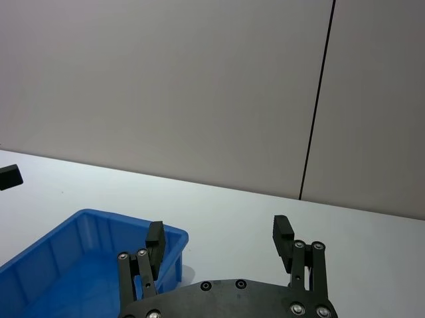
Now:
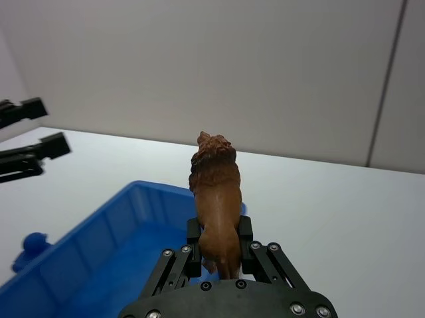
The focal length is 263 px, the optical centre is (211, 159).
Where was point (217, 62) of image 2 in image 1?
[170, 101]
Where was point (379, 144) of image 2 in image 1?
[307, 180]
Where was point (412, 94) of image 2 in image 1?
[329, 140]
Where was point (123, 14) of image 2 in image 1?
[83, 49]
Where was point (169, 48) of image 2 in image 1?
[126, 84]
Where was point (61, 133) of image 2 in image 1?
[15, 165]
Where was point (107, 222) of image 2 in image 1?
[52, 251]
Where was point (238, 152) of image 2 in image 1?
[187, 183]
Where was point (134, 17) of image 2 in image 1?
[94, 53]
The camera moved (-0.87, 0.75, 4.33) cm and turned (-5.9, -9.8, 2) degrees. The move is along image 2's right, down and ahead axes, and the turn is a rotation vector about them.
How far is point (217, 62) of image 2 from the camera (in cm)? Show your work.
Same point in image 1: (170, 101)
Lens distortion: small
With the camera's turn undone = (170, 101) rotated by (5.9, 9.8, -2) degrees = (212, 73)
Parallax in y = 73 - 62 = 11 px
Pixels from centre = 73 - 159 = -86 px
Depth = (focal length * move down - pixels from centre * move ahead) / parallax = (263 * 0.75 - (-86) * 4.33) / 11 = (197.25 - (-372.38)) / 11 = 569.63 / 11 = 51.8 cm
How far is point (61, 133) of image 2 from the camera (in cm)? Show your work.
Same point in image 1: (15, 165)
Lens distortion: small
With the camera's turn undone = (15, 165) rotated by (5.9, 9.8, -2) degrees = (77, 144)
Parallax in x = 77 - 61 = 16 px
Pixels from centre = 77 - 211 = -134 px
Depth = (focal length * move right - pixels from centre * move ahead) / parallax = (263 * (-0.87) - (-134) * 4.33) / 16 = (-228.81 - (-580.22)) / 16 = 351.41 / 16 = 22.0 cm
